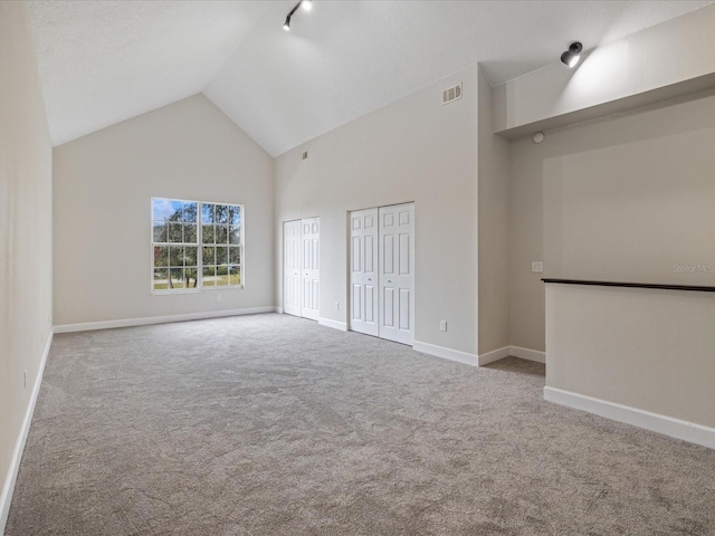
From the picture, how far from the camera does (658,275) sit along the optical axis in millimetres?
3670

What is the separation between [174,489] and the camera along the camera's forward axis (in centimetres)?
205

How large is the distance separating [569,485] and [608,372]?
4.09ft

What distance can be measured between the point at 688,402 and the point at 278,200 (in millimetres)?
7320

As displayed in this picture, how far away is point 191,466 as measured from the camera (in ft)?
7.47

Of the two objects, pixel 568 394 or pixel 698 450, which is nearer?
pixel 698 450

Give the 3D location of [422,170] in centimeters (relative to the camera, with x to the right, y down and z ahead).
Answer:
(85, -127, 498)

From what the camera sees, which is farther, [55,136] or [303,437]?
[55,136]

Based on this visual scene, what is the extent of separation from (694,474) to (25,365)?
4.45m

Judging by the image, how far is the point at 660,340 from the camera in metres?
2.74

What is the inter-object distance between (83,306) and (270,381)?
14.8 feet

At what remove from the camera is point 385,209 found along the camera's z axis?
5621mm

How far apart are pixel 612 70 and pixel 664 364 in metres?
2.71

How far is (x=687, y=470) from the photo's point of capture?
7.37 ft

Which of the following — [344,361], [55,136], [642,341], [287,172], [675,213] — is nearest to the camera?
[642,341]

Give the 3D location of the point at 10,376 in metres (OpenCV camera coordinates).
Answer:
(-1.99, 0.63, 2.20)

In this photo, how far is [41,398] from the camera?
3.38 meters

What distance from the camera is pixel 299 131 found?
7098 millimetres

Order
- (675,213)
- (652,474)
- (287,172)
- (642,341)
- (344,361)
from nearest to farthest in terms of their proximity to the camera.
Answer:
(652,474), (642,341), (675,213), (344,361), (287,172)

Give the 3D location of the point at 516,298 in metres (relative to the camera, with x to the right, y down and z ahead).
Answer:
(1.99, 0.38, 4.80)

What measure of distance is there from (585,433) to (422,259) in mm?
2726

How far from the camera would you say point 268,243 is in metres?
8.45

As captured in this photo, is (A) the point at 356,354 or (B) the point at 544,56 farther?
(A) the point at 356,354
